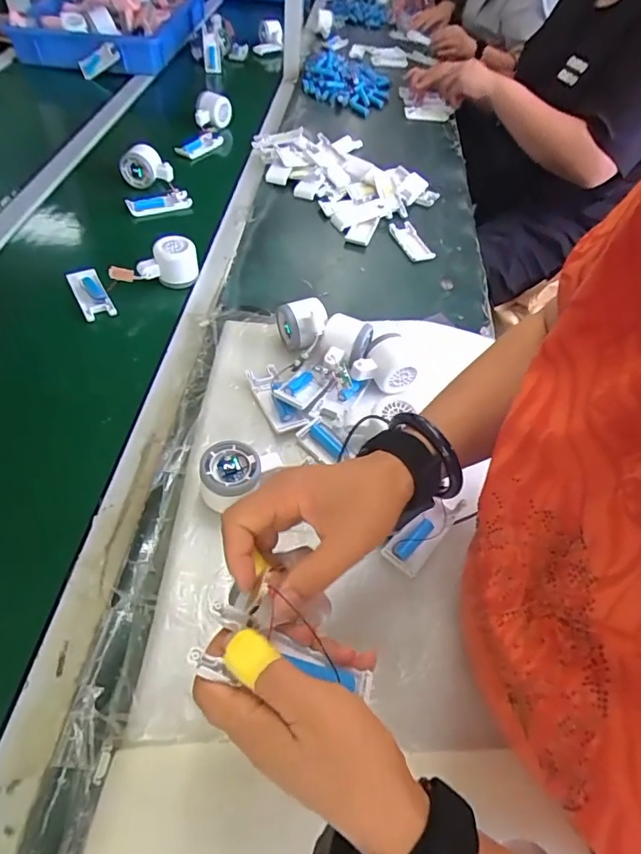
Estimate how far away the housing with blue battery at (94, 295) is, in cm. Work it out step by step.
Endpoints: (69, 273), (93, 321)
Physical span ≈ 7.6 cm
Span in pixels = √((93 − 69)² + (321 − 273)²) = 54 px
Focal length ≈ 500 px
Distance from the camera = focal length × physical span / span in pixels = 500 × 7.6 / 54 = 70.4 cm
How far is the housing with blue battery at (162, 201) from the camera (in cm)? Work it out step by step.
Endpoints: (128, 211), (191, 198)
Physical span ≈ 11.0 cm
Span in pixels = √((191 − 128)² + (211 − 198)²) = 64 px
Distance from the camera = focal length × physical span / span in pixels = 500 × 11.0 / 64 = 85.9 cm
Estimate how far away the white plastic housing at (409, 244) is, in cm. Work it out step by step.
Endpoints: (394, 222), (425, 261)
Physical span ≈ 8.7 cm
Span in pixels = √((425 − 394)² + (261 − 222)²) = 50 px
Distance from the camera = focal length × physical span / span in pixels = 500 × 8.7 / 50 = 87.0 cm
